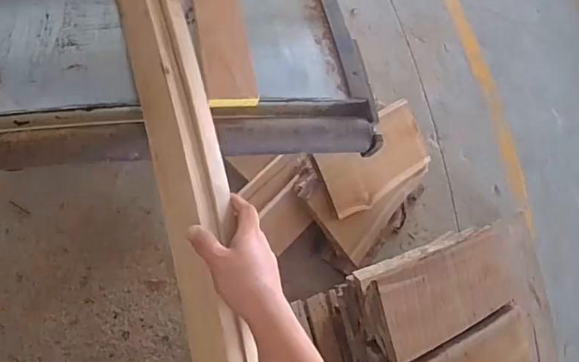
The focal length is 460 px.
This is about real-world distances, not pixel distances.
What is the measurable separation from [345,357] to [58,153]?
1.030m

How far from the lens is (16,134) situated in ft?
1.874

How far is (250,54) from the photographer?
2.317 ft

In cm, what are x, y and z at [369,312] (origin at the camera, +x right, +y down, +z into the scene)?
(21.9, 32.4, 114.3)

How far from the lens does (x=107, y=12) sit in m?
0.673

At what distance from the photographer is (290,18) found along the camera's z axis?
0.792 metres

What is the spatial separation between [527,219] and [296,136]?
64.72 inches

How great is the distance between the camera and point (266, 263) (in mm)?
468

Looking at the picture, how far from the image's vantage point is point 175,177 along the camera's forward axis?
0.549 m

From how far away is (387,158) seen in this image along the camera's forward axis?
1.527 metres

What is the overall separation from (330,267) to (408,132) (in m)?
0.564

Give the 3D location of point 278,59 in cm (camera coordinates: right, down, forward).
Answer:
(-1.1, -19.5, 73.9)

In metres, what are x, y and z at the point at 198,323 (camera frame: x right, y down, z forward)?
(-0.101, 0.166, 0.511)

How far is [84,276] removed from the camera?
50.54 inches

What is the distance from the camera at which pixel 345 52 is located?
30.90 inches

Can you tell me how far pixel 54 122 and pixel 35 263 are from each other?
2.815 ft
